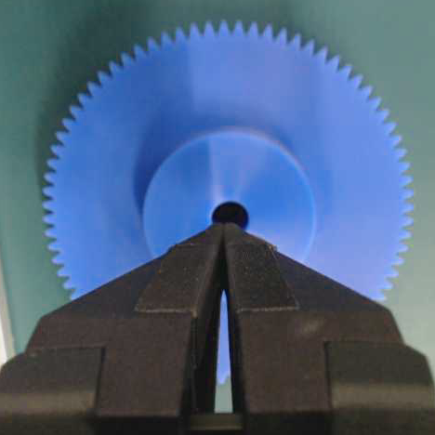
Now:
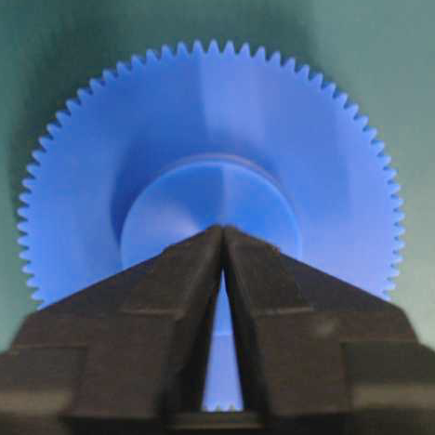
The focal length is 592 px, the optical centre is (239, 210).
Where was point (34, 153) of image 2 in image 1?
[58, 134]
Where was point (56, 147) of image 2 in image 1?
[78, 128]
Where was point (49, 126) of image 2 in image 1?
[72, 109]
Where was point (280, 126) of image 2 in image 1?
[294, 104]
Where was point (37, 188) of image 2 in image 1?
[61, 167]
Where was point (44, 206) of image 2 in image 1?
[67, 184]
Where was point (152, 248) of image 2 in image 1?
[171, 223]
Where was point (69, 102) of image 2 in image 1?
[90, 86]
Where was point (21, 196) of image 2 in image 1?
[46, 175]
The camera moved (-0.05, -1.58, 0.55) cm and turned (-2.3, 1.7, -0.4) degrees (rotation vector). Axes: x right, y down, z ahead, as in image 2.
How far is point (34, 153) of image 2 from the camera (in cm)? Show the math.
Same point in image 1: (58, 134)
Lens distortion: small
Corrected for the turn = (58, 134) rotated by (2.3, -1.7, 0.4) degrees = (38, 108)
Shift in y = 108 - 153 = -45 px
Pixels from centre = 108 - 210 = -102 px
Depth = (focal length · move down - pixels from centre · move ahead) / shift = (592 · (-1.58) - (-102) · 0.55) / (-45) = (-935.36 - (-56.1)) / (-45) = -879.26 / (-45) = 19.5 cm
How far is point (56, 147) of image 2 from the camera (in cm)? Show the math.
Same point in image 1: (78, 128)
Lens distortion: small
Corrected for the turn = (78, 128) rotated by (2.3, -1.7, 0.4) degrees = (59, 102)
Shift in y = 102 - 147 = -45 px
Pixels from centre = 102 - 210 = -108 px
Depth = (focal length · move down - pixels from centre · move ahead) / shift = (592 · (-1.58) - (-108) · 0.55) / (-45) = (-935.36 - (-59.4)) / (-45) = -875.96 / (-45) = 19.5 cm
